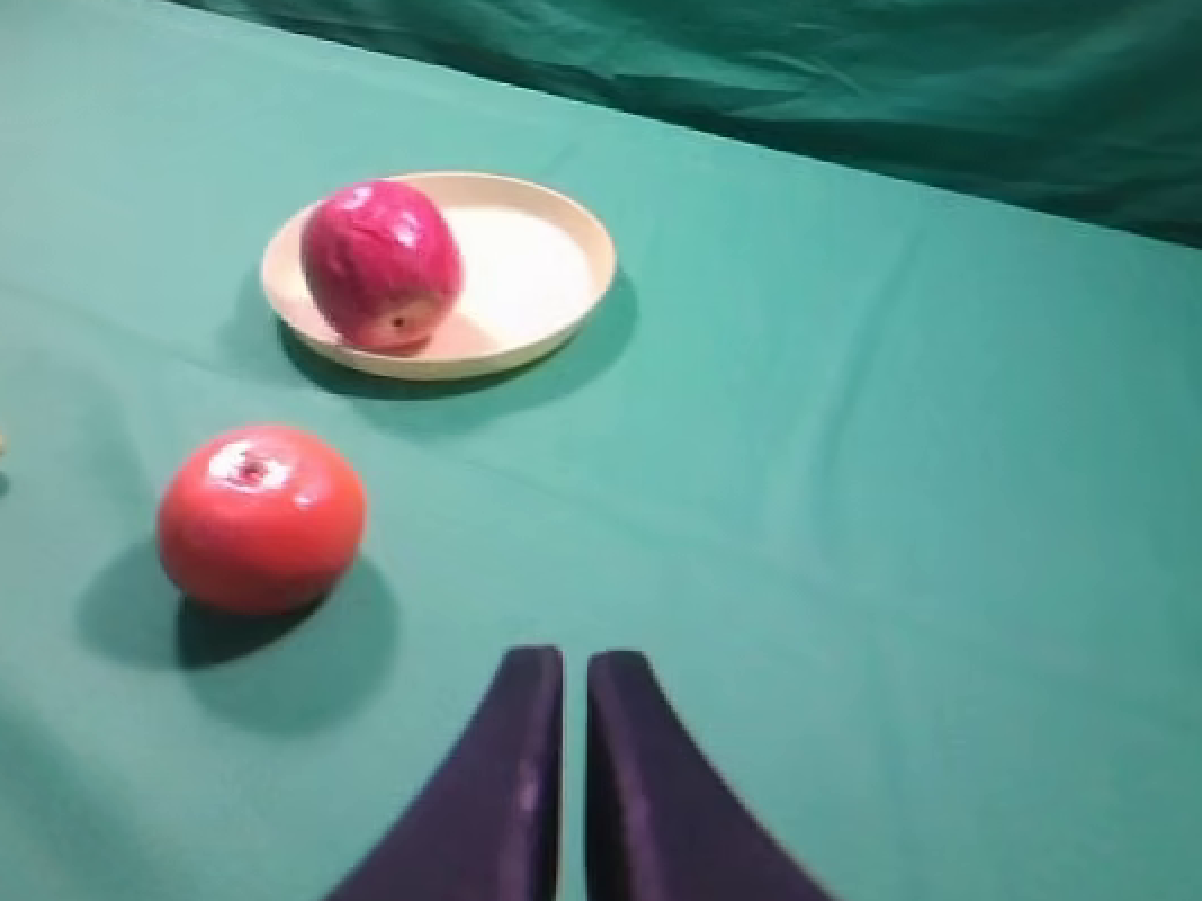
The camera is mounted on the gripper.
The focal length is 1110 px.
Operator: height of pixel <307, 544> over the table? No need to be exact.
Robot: 2 inches.
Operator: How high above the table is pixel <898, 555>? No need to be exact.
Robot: 0 inches.
